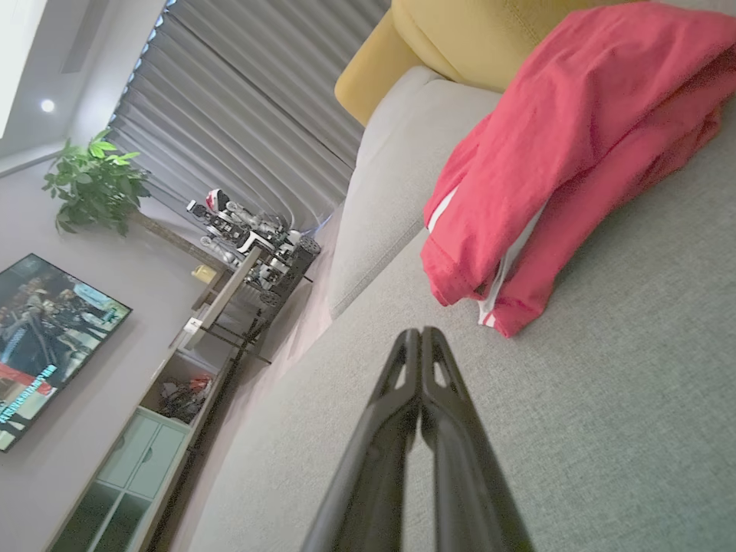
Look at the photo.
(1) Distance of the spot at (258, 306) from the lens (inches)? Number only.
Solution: 141.9
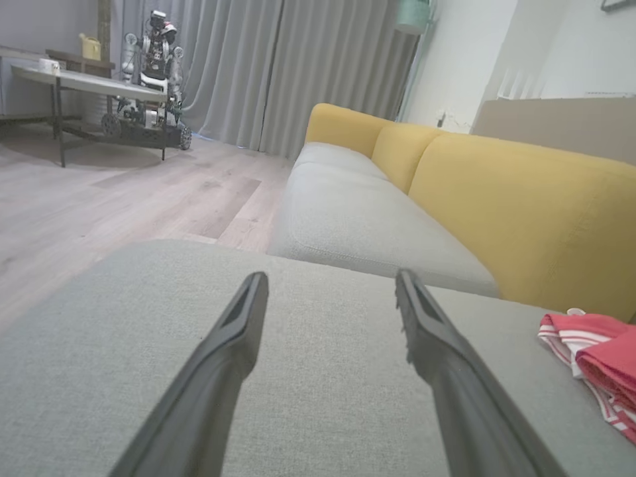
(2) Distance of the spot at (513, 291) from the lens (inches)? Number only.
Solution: 31.3
